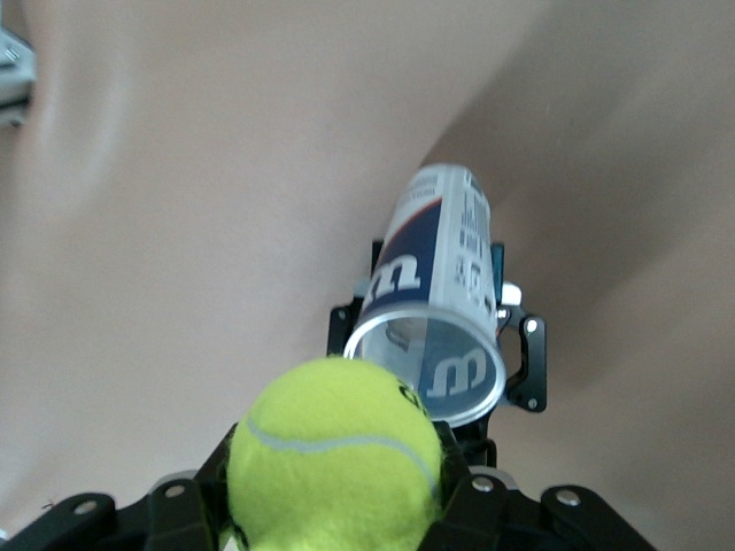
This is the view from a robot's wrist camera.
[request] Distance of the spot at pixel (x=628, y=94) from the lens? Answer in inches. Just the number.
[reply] 12.4
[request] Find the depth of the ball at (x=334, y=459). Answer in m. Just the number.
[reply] 0.105
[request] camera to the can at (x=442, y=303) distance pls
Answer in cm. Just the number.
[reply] 21.9
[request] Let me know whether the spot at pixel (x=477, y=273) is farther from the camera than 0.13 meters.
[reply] yes
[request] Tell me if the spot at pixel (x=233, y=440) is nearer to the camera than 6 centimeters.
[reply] no
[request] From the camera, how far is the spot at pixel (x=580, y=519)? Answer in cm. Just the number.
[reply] 9.6
